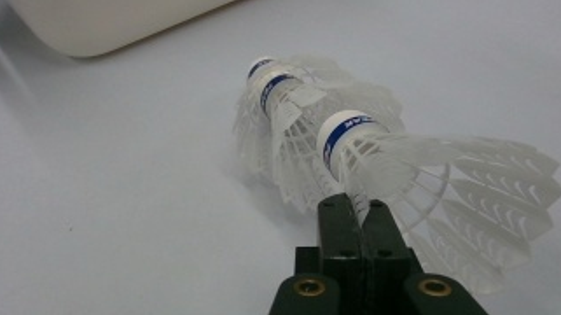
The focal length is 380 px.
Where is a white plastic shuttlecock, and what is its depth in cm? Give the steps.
Position in the image: (469, 189)
Endpoints: (344, 187), (549, 227)
Apparent size = sqrt((549 - 344)**2 + (227 - 187)**2) = 209 px
True size ~ 6.6 cm
Distance = focal length * true size / apparent size = 380 * 6.6 / 209 = 12.0 cm
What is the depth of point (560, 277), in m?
0.158
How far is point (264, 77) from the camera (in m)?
0.184
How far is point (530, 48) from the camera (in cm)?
26.1
